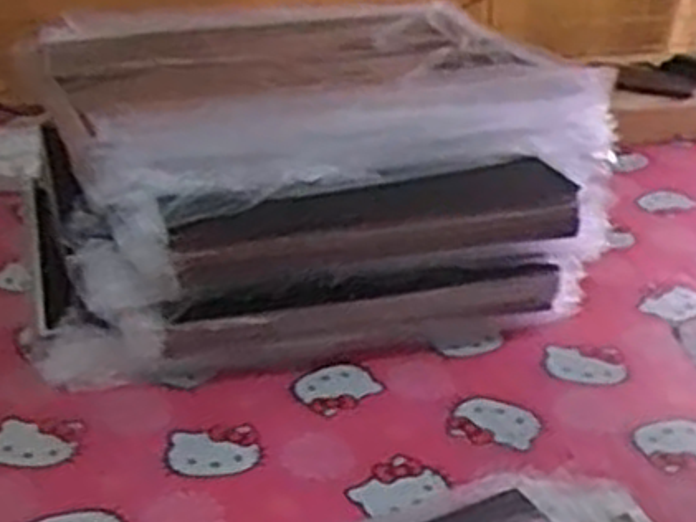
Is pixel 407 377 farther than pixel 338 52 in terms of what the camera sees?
No

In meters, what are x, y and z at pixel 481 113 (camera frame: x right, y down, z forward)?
(0.130, -0.143, 1.099)

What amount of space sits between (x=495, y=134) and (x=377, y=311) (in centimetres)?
21.0

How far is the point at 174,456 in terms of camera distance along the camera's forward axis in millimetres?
940

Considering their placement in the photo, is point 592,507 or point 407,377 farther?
point 407,377

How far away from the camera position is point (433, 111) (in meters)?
1.10

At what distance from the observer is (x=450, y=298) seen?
3.474 ft

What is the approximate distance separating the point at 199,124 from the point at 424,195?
0.711ft

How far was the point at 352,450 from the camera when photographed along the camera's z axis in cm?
95.7

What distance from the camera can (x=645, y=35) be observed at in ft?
7.07

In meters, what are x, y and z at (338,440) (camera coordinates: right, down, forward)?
(-0.008, 0.154, 0.976)

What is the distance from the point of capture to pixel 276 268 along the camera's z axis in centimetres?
97.9

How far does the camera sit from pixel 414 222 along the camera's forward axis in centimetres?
102.5

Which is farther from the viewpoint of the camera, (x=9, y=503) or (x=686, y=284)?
(x=686, y=284)

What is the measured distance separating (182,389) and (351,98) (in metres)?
0.31

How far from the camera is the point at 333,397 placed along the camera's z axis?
3.439ft

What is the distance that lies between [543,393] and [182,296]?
1.145 ft

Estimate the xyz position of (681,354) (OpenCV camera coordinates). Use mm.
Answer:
(323, 90, 1086)

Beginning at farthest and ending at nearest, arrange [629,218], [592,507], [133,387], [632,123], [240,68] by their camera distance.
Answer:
[632,123] → [629,218] → [240,68] → [133,387] → [592,507]

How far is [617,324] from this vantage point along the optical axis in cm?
113.3

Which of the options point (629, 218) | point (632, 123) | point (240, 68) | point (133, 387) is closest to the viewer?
point (133, 387)

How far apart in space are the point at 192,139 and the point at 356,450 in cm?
30.0

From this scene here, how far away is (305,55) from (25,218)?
0.43m
